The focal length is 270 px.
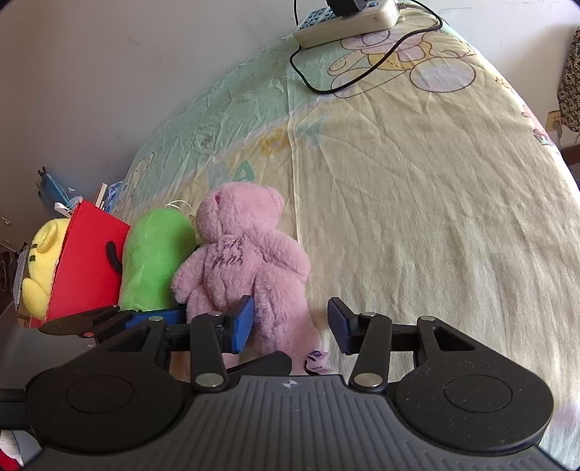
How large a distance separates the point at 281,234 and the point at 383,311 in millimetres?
84

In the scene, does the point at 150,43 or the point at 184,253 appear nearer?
the point at 184,253

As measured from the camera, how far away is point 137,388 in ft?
0.155

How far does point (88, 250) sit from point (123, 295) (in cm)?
7.3

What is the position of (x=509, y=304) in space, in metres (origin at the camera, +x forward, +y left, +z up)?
(0.105, -0.115, -0.037)

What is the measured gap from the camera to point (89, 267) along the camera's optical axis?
0.710 ft

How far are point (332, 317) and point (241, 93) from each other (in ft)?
1.323

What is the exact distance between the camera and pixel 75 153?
0.670 meters

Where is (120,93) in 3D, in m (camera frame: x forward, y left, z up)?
(0.518, 0.435, 0.361)

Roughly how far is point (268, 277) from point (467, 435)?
0.143 meters

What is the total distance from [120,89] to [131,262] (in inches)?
22.26

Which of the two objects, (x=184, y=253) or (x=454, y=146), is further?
(x=184, y=253)

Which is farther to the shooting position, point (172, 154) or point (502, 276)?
point (172, 154)

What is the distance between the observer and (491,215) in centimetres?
12.9

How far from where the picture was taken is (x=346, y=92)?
9.86 inches

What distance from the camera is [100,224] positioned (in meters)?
0.238

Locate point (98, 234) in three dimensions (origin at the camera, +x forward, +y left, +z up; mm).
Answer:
(234, 204, 1)

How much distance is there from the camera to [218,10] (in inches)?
14.75

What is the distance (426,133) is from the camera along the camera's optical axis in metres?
0.177

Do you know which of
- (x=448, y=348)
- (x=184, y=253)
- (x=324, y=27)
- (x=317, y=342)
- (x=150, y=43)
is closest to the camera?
(x=448, y=348)

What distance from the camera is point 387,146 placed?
194 mm

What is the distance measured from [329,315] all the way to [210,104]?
1.569ft

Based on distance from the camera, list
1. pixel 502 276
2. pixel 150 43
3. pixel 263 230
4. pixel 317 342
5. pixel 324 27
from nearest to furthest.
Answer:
1. pixel 502 276
2. pixel 317 342
3. pixel 263 230
4. pixel 324 27
5. pixel 150 43
